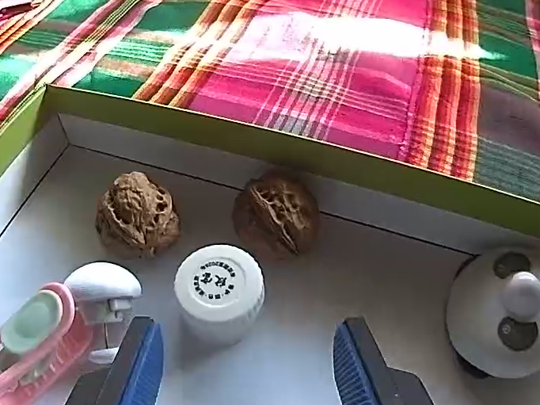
The width across the white bottle seen at x=218, y=291 works out to 26 mm.
Between the plaid-covered tabletop seen at x=326, y=48 and the white round gadget seen at x=506, y=315, the nearer to the camera turns out to be the white round gadget.
The white bottle seen at x=218, y=291 lies at a distance from the plaid-covered tabletop seen at x=326, y=48 of about 154 mm.
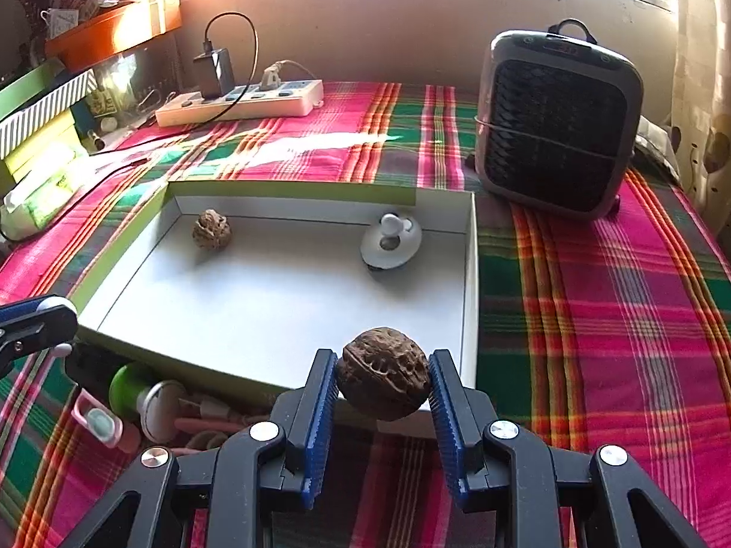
The width across the walnut seen at x=384, y=379 works out to 28 mm.
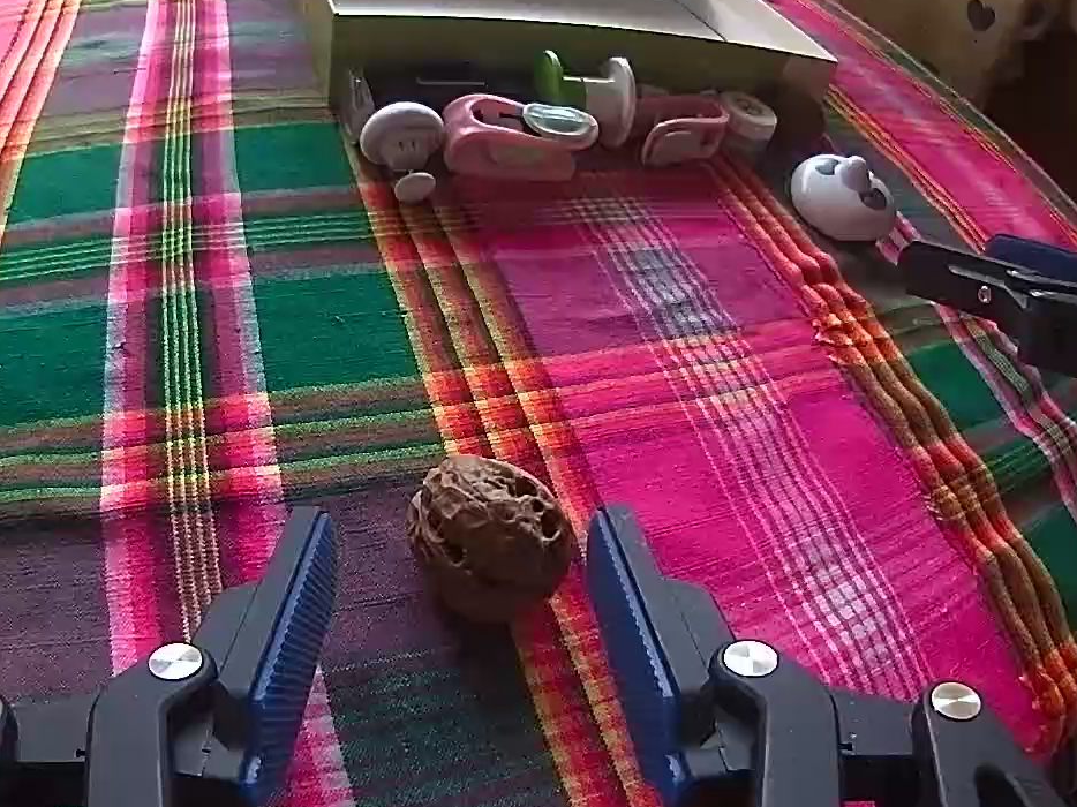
The width across the brown walnut seen at x=490, y=536 works out to 31 mm.
